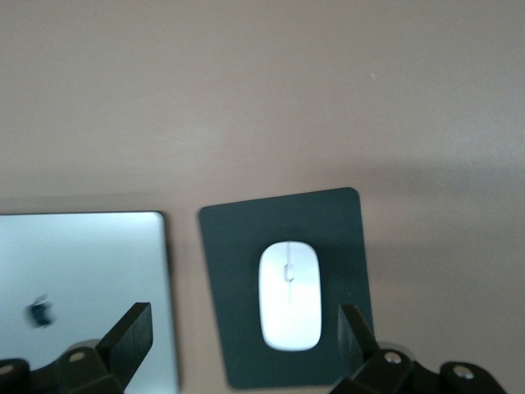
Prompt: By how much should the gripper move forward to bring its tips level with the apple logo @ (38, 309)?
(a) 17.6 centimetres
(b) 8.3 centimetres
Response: (a)

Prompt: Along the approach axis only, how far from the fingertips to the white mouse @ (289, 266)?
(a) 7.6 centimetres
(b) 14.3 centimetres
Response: (b)

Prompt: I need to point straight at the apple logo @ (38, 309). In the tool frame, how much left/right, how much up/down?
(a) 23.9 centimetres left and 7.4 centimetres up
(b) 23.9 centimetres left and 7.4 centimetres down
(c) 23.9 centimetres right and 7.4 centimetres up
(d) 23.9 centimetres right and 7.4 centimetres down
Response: (b)

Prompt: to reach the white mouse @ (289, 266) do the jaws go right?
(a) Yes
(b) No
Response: (a)

